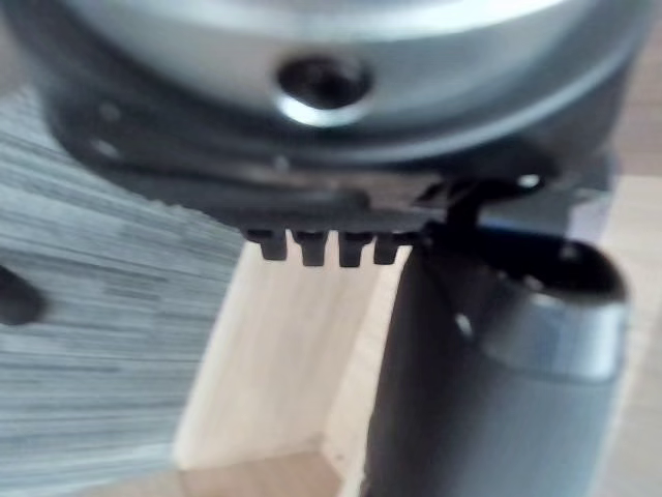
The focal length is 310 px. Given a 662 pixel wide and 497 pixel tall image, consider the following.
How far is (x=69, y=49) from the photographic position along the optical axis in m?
0.042

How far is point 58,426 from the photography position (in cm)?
55.3

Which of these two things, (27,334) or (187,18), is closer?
(187,18)

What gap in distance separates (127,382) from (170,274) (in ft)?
0.759

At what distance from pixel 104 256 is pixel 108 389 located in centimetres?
26.7

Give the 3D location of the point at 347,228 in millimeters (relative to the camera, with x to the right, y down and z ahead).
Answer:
(1, -10, 81)

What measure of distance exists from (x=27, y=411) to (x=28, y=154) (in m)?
0.425

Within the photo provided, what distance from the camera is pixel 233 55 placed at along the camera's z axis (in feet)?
0.142

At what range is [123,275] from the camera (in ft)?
1.760

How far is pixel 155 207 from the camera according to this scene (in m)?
0.530

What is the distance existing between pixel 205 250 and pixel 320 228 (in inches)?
23.16

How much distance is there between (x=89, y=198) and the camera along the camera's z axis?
0.471m

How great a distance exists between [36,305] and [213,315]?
0.911 feet

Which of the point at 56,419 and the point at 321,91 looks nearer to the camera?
the point at 321,91

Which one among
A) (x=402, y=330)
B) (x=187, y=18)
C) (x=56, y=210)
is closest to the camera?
(x=187, y=18)

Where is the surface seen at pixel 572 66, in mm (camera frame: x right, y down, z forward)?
(32, -29, 43)

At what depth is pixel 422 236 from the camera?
0.201 feet

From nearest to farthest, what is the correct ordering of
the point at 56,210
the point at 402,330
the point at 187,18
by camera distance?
the point at 187,18, the point at 402,330, the point at 56,210

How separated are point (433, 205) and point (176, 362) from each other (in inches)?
28.76

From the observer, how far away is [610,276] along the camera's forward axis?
0.151 feet

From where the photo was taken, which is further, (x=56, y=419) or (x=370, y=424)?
(x=56, y=419)

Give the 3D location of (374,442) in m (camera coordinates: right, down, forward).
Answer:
(0.006, 0.037, 0.066)

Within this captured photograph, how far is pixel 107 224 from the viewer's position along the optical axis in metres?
0.496
